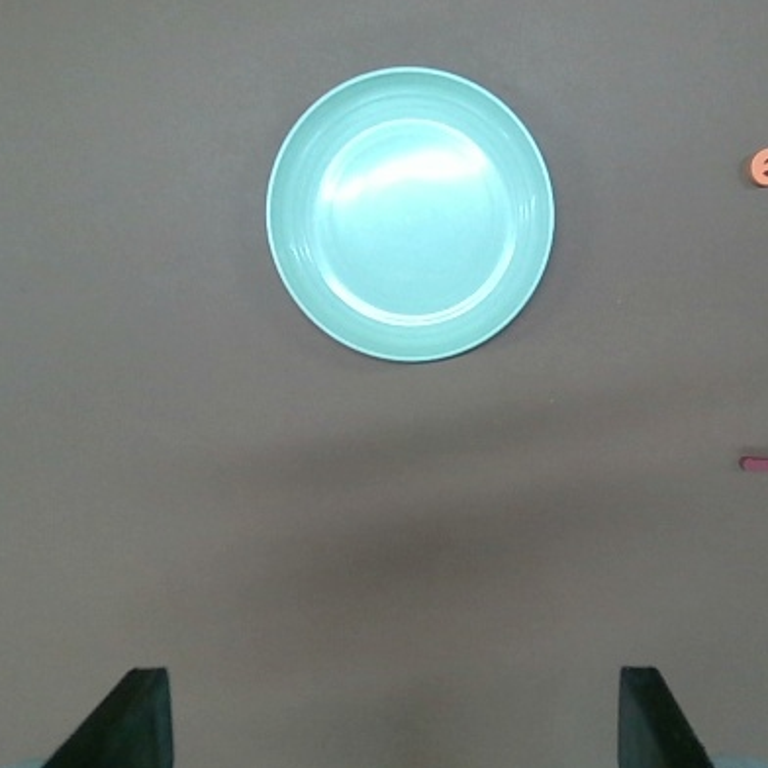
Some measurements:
**Question:** 0.7 m forward along the gripper axis — would that still leave it short of the green plate at pixel x=410, y=212? (yes/no)
**Answer:** no

